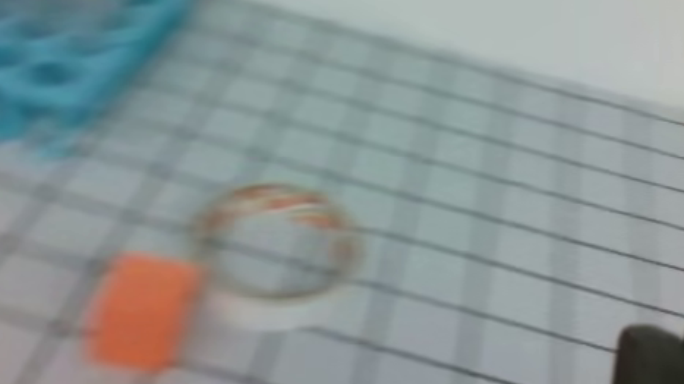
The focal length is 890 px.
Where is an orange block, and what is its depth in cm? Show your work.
Pixel: (141, 309)
Opposite edges: (128, 367), (155, 258)
Apparent size = √((155 − 128)² + (367 − 258)²) = 112 px
True size ≈ 5.0 cm
Distance = focal length × true size / apparent size = 890 × 5.0 / 112 = 39.7 cm
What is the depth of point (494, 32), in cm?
66.9
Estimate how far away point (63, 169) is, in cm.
50.0
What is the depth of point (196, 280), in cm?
43.9
